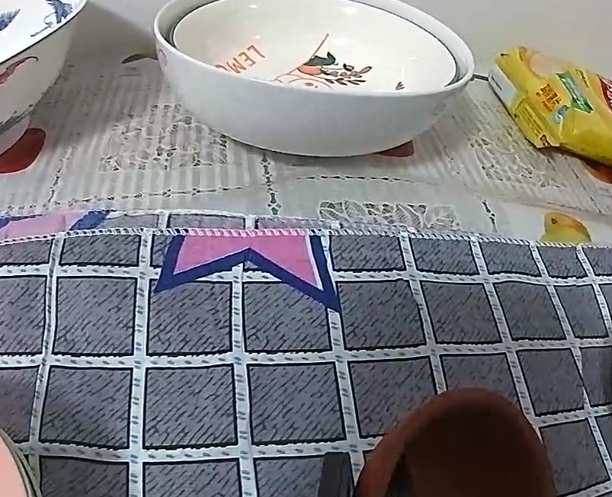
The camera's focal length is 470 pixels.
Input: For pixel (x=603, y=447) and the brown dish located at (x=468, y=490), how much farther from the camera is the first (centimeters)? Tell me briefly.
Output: 5.7 centimetres.
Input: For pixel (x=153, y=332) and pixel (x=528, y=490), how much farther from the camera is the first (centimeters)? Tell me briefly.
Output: 7.2 centimetres.
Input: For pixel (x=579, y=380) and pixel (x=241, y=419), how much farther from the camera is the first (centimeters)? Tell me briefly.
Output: 3.2 centimetres.
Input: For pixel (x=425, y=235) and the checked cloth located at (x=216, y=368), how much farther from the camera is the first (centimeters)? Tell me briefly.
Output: 5.8 centimetres.
